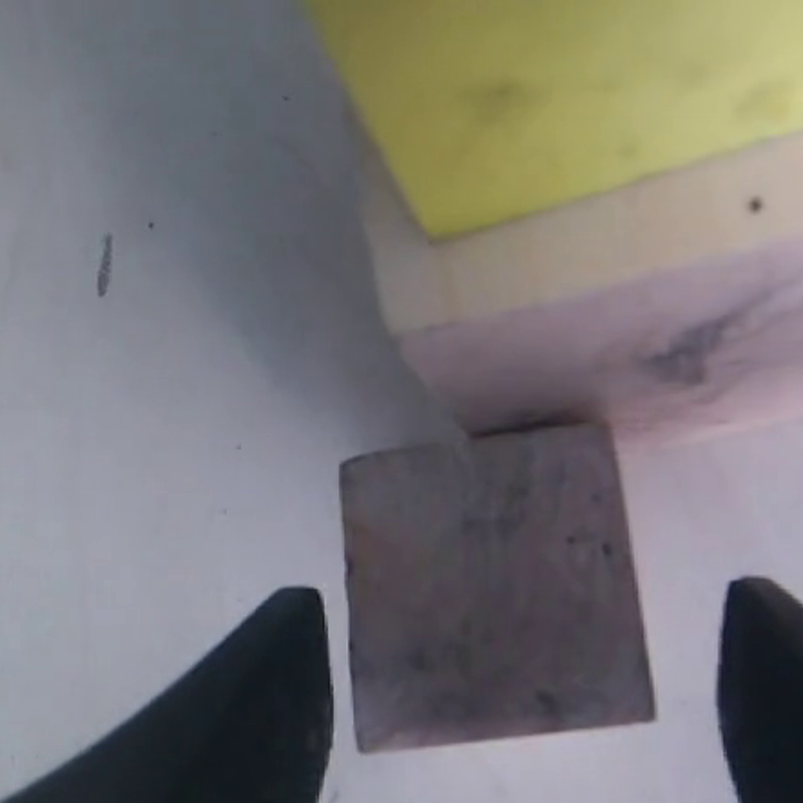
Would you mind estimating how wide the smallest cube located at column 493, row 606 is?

about 0.038 m

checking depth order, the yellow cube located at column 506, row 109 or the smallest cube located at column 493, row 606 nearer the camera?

the yellow cube

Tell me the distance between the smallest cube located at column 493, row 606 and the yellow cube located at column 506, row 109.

about 0.067 m

